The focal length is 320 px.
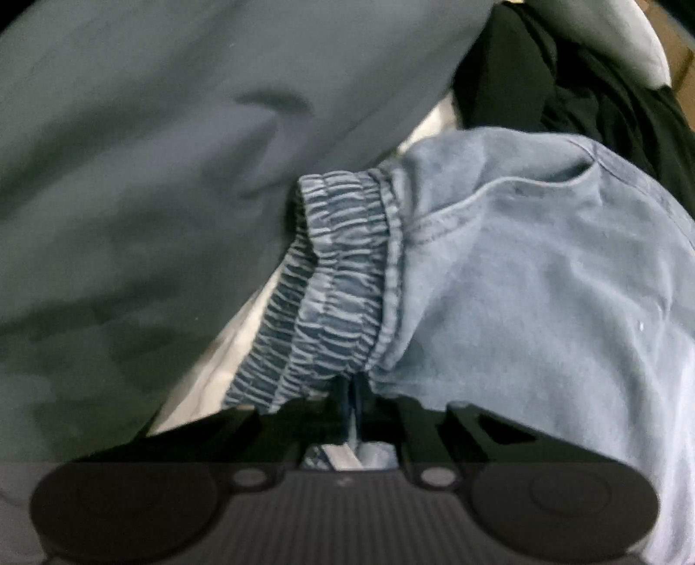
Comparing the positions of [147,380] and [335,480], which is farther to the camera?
[147,380]

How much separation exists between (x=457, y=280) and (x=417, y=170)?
2.31 inches

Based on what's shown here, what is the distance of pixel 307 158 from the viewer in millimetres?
145

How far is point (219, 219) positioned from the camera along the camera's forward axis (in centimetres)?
12.8

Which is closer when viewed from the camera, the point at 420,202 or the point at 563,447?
the point at 563,447

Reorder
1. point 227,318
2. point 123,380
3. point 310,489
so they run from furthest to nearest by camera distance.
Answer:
point 227,318
point 123,380
point 310,489

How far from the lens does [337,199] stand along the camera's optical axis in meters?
0.152

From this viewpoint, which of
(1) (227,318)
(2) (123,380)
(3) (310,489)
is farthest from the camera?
(1) (227,318)

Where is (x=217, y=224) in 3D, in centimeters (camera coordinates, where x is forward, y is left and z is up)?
(12.9, 5.7, 3.2)

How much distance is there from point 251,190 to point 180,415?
0.141 m

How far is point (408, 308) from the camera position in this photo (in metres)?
0.145

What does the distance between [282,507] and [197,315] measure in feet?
0.404

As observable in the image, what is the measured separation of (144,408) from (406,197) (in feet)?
0.595

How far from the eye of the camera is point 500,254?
156 mm

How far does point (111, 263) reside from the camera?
0.314 ft

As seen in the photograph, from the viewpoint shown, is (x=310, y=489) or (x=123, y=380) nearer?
(x=310, y=489)

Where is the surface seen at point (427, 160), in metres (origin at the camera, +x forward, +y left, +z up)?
(0.146, -0.040, 0.069)

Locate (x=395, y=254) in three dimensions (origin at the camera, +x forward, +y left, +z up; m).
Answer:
(0.146, -0.022, 0.020)

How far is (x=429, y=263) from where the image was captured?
5.74 inches

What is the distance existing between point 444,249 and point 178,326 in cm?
13.6

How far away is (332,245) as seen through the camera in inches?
5.90

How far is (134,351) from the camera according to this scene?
0.125 meters
